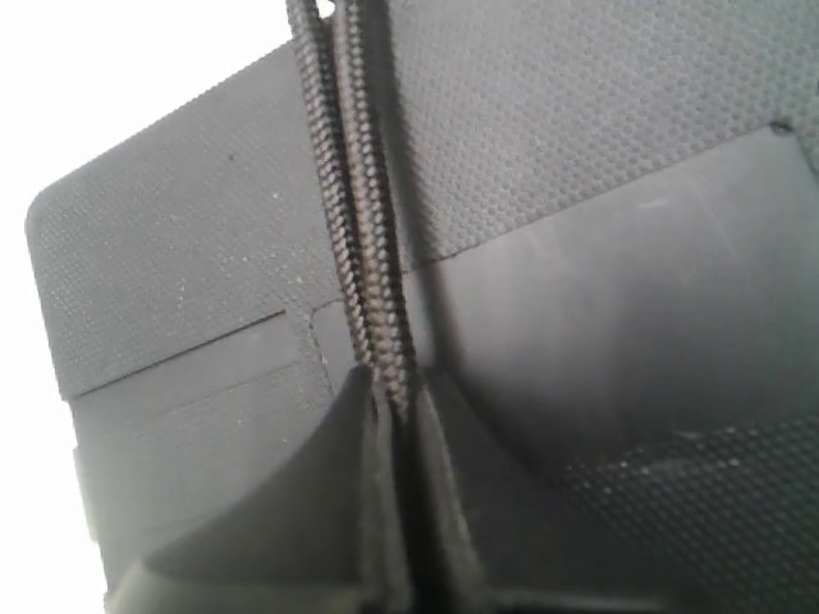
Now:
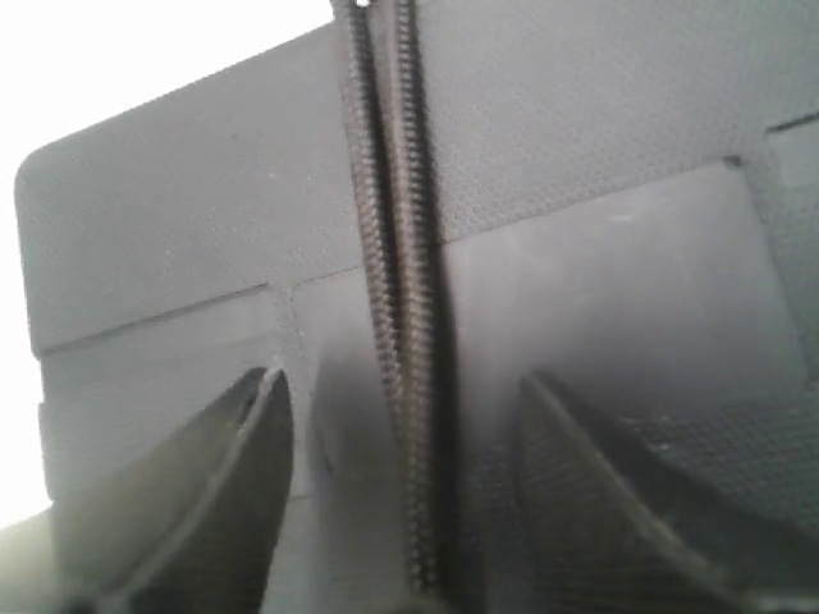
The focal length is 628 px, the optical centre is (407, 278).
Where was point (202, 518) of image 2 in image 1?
on the gripper
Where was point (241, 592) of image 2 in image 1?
on the gripper
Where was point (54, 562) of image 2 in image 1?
on the gripper
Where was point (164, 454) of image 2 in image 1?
on the gripper
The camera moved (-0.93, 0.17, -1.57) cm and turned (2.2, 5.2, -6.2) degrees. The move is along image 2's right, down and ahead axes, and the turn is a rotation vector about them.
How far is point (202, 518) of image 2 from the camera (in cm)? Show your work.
Same point in image 1: it moves with the camera, so can't triangulate
Depth by eye: about 7.3 cm
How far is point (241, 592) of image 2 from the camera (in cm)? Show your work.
Same point in image 1: it moves with the camera, so can't triangulate
Depth by eye: about 9.5 cm
